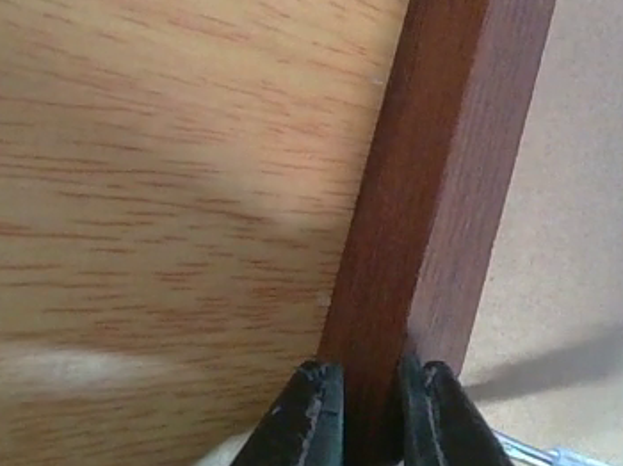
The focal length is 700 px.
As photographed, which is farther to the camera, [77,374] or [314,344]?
[314,344]

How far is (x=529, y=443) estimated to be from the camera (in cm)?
14.2

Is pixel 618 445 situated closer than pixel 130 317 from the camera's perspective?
No

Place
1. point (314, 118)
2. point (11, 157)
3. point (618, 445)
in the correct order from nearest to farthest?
1. point (11, 157)
2. point (314, 118)
3. point (618, 445)

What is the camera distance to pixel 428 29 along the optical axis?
9.8cm

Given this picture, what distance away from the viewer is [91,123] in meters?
0.077

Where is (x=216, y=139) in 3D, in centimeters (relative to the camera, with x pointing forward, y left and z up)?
(8.7, 1.2, 1.2)

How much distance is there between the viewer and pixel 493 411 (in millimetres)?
131

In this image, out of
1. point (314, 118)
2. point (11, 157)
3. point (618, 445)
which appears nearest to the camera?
point (11, 157)

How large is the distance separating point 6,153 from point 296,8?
40 millimetres

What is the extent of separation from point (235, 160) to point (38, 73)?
0.026 metres

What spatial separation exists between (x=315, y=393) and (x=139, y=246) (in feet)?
0.089

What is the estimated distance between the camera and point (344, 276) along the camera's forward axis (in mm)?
104

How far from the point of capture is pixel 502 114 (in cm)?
10.1

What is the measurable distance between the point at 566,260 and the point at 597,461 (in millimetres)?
55

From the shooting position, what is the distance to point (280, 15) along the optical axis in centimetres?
8.8

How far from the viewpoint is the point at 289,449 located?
72 millimetres

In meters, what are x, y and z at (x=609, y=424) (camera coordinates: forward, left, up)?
(0.163, -0.070, -0.045)

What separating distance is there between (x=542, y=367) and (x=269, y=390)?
6.3cm

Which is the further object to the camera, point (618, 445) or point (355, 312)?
point (618, 445)

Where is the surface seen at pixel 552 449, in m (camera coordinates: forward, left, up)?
(0.148, -0.051, -0.045)

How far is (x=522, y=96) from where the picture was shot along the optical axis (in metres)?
0.104

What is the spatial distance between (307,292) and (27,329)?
38 millimetres
